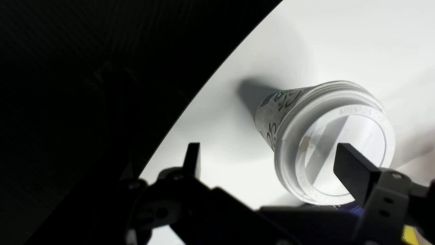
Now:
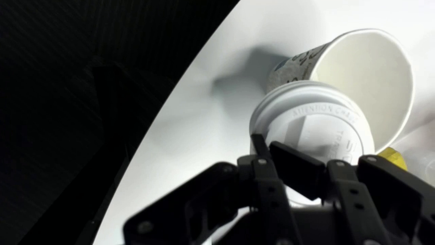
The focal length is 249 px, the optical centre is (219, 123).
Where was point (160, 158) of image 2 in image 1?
hidden
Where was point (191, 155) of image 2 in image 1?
hidden
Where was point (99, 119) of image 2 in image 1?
[106, 122]
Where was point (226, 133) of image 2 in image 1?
[220, 155]
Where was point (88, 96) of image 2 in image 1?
[97, 99]
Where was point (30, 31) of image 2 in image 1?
[45, 35]
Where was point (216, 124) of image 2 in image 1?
[211, 146]
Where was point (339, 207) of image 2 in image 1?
on the gripper
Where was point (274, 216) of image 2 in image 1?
on the gripper
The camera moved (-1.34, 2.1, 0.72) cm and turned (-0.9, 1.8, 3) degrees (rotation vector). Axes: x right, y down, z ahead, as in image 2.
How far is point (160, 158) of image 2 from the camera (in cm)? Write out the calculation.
In image 1: hidden, so can't triangulate
Depth ≈ 26.8 cm
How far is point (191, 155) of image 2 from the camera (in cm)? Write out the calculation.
In image 1: hidden, so can't triangulate
Depth ≈ 27.3 cm
